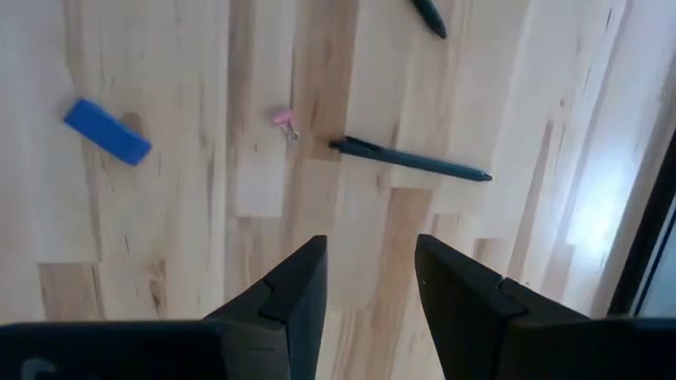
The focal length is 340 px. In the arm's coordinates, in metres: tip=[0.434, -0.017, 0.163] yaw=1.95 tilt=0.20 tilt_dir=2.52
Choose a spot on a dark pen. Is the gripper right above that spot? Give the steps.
Dark pen: pixel (437, 27)
Where the gripper would land: (322, 162)
Offset right in the picture: about 0.086 m
Offset up in the picture: about 0.099 m
Picture right, in the arm's axes = (cos(yaw), sin(yaw)) = (cos(1.95), sin(1.95)) = (-0.370, 0.929)
Picture up, in the arm's axes = (-sin(yaw), cos(yaw)) = (-0.929, -0.370)
Move = offset right * picture right + offset up * picture up = 0.086 * (-0.370, 0.929) + 0.099 * (-0.929, -0.370) = (-0.124, 0.043) m
New position = tip + move = (0.434, -0.017) + (-0.124, 0.043) = (0.310, 0.026) m
Distance to move = sqrt((-0.124)^2 + 0.043^2) = 0.131 m
Lined up (within 0.02 m)? 0.131 >= 0.02, so no
